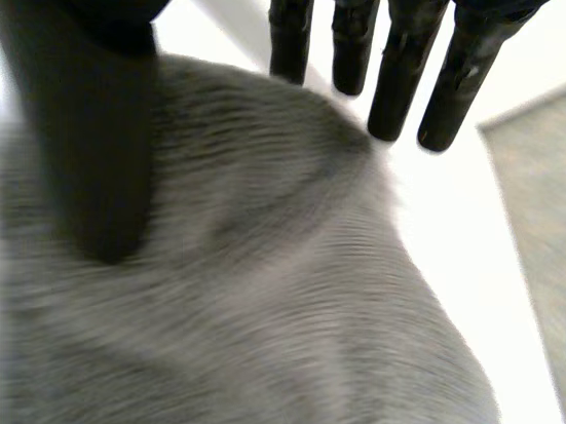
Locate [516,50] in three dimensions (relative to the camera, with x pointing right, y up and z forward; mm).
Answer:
(411, 284, 718)

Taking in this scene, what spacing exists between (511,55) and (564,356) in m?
0.512

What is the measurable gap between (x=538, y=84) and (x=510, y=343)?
526 mm

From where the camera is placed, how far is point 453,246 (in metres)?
0.472

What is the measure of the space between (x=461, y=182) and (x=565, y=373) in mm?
320

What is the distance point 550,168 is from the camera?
743mm

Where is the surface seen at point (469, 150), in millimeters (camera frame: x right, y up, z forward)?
(331, 109, 720)

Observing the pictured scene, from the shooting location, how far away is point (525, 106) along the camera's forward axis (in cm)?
81.5

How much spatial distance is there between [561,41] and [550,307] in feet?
1.480

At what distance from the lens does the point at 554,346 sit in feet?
2.016

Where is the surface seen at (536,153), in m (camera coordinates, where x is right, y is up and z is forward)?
(0.484, 0.112, 0.774)

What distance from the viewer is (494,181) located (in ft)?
2.599

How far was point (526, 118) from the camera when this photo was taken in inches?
32.39

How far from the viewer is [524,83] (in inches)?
30.36

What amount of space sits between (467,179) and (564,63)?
32.4 cm

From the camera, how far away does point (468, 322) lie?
1.394 feet

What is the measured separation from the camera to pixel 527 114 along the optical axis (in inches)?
32.50

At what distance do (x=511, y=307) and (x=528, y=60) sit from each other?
1.498 ft
